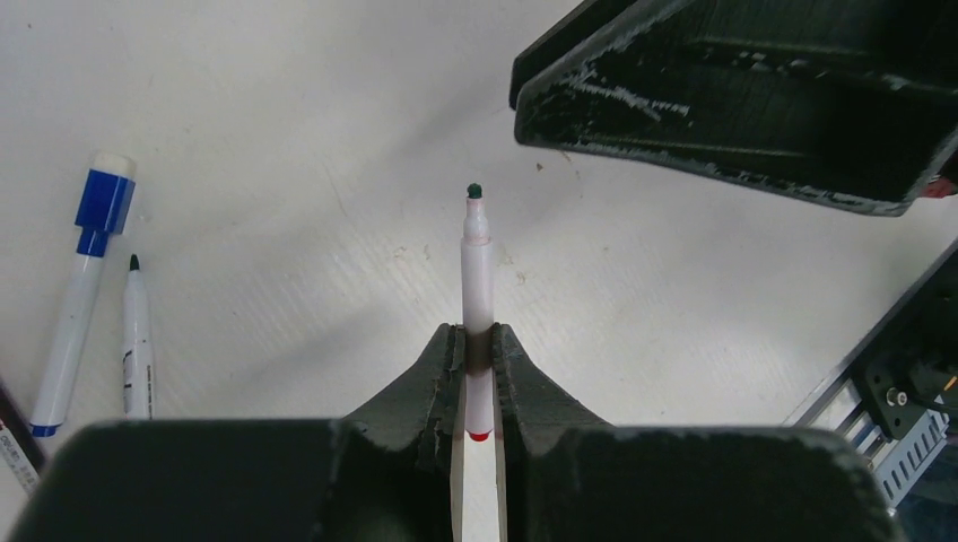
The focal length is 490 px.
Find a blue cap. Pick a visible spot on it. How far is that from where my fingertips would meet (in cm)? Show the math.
Where the fingertips would meet: at (480, 336), depth ≈ 14.9 cm
Blue cap: at (107, 192), depth ≈ 18.9 cm
Forward = object depth - fingertip depth = 18.9 - 14.9 = 4.0 cm
Right of the fingertips ≈ -14.6 cm
Down from the fingertips ≈ -5.1 cm
Straight-line distance = sqrt(forward^2 + right^2 + down^2) = sqrt(4.0^2 + (-14.6)^2 + (-5.1)^2) = 16.0 cm
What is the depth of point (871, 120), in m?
0.099
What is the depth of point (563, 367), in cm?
27.0
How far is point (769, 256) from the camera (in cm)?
32.4
